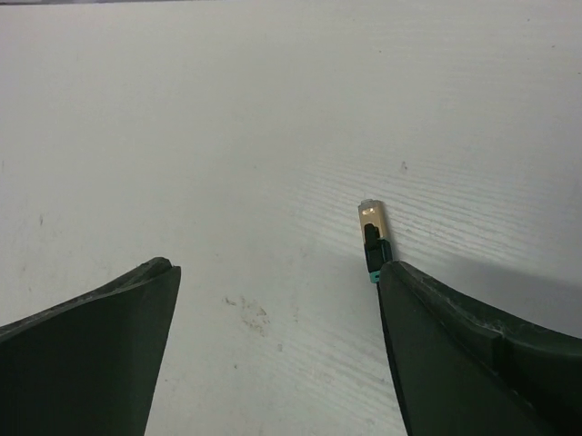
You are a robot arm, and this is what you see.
> What's the camera depth reading for the point at x=378, y=106 (m)?
About 0.220m from the camera.
> How far does the camera sit from the point at x=74, y=271 (m)?
That's 0.370m.
> From the camera, how far is the loose plug at x=372, y=232 (m)?
The loose plug at x=372, y=232 sits about 0.208m away.
> Estimate the distance from the camera to the point at x=369, y=115. I need it in m.
Around 0.223m.
> From the camera, how far is the point at x=127, y=154 (m)?
Looks like 0.336m.
